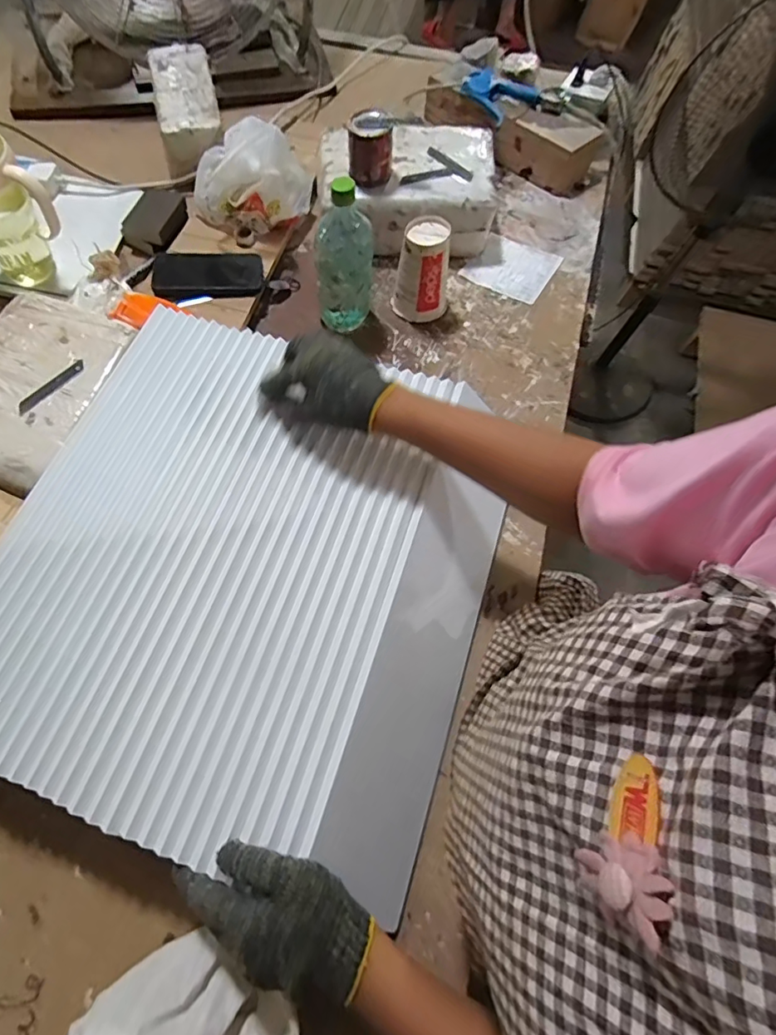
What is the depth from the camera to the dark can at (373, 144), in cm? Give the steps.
Edge pixels: (370, 109), (370, 189)
Actual size across the line of sight ~ 11.8 cm
Size in pixels = 189 - 109 = 80 px
Focal length ~ 490 px
Distance from the camera = focal length * actual size / size in pixels = 490 * 11.8 / 80 = 72.3 cm
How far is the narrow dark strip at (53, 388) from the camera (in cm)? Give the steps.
Edge pixels: (18, 411), (83, 363)
Actual size across the line of sight ~ 10.4 cm
Size in pixels = sqrt((83 - 18)**2 + (411 - 363)**2) = 81 px
Distance from the camera = focal length * actual size / size in pixels = 490 * 10.4 / 81 = 62.9 cm
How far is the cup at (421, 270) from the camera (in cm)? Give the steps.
Edge pixels: (424, 215), (417, 324)
Actual size across the line of sight ~ 16.2 cm
Size in pixels = sqrt((424 - 417)**2 + (324 - 215)**2) = 109 px
Distance from the camera = focal length * actual size / size in pixels = 490 * 16.2 / 109 = 72.8 cm
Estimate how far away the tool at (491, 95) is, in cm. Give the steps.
Edge pixels: (460, 86), (541, 100)
Actual size across the line of sight ~ 14.3 cm
Size in pixels = sqrt((541 - 460)**2 + (100 - 86)**2) = 82 px
Distance from the camera = focal length * actual size / size in pixels = 490 * 14.3 / 82 = 85.5 cm
